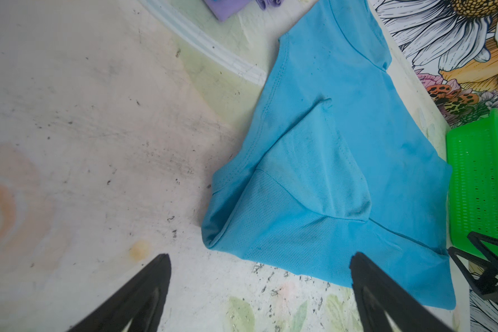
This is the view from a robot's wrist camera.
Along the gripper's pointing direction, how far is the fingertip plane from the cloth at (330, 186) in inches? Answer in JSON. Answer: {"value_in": 5.6}
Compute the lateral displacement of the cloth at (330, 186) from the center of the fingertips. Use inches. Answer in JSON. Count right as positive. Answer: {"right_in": 3.7}
